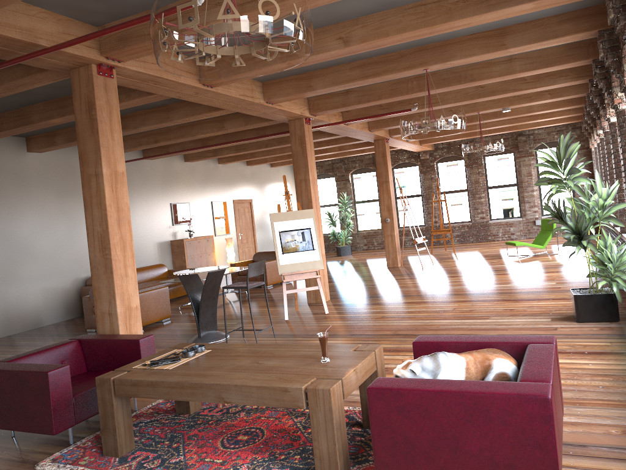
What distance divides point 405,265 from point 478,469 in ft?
35.4

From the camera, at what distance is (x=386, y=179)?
12954mm

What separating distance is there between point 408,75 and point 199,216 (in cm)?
842

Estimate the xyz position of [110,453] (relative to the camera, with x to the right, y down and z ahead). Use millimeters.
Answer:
(-1357, 1627, 3626)

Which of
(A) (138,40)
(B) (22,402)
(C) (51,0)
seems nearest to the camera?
(B) (22,402)

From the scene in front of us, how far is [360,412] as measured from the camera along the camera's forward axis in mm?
3942

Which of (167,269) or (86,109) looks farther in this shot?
(167,269)

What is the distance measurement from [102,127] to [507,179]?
45.8 feet

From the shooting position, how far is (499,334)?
5.79 m

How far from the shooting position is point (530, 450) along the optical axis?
2408 mm

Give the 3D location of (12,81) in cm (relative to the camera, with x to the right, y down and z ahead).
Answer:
(-302, -129, 545)

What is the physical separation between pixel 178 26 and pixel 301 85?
16.5 ft

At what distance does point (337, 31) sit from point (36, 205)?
6.98m

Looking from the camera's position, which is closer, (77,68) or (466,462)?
(466,462)

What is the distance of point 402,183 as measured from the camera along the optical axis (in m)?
17.9

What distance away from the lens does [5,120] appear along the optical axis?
25.3 feet

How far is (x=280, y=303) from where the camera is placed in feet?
30.7

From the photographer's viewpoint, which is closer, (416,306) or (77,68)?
(77,68)

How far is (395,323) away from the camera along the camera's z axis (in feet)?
22.5

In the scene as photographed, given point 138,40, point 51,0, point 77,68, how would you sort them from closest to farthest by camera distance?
point 51,0 → point 138,40 → point 77,68

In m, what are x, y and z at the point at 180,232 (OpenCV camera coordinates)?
(-3.25, 0.55, 13.29)

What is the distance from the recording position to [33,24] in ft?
14.2

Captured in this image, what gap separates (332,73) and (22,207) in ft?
20.1
